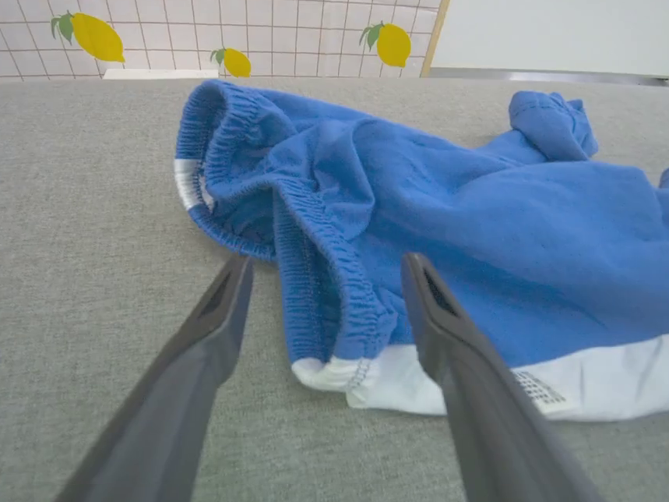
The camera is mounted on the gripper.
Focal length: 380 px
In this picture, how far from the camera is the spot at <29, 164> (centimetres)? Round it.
21 cm

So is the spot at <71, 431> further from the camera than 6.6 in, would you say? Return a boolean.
False

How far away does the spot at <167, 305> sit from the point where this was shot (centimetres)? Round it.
16 cm

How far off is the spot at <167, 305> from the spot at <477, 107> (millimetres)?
287 mm

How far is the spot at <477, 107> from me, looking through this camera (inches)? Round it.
13 in

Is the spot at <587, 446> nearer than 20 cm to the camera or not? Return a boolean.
True

